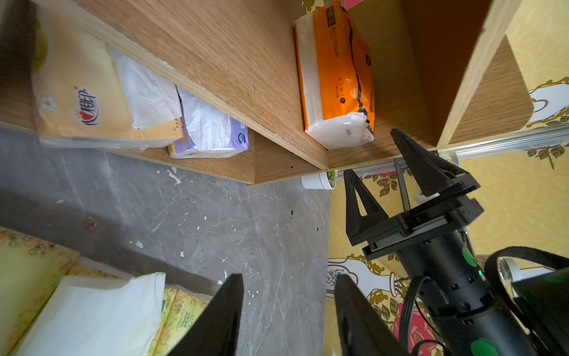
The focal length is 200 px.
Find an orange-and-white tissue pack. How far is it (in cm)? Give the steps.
Position in the image: (332, 49)
Endpoints: (299, 79), (371, 71)
Size in the image = √((371 − 299)² + (79 − 71)²) = 72 px
Real size ≈ 9.0 cm
Distance from the camera = focal length × real size / size in the image = 200 × 9.0 / 72 = 25.0 cm
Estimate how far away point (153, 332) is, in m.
0.176
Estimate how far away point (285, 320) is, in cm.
43.5
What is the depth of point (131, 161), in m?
0.233
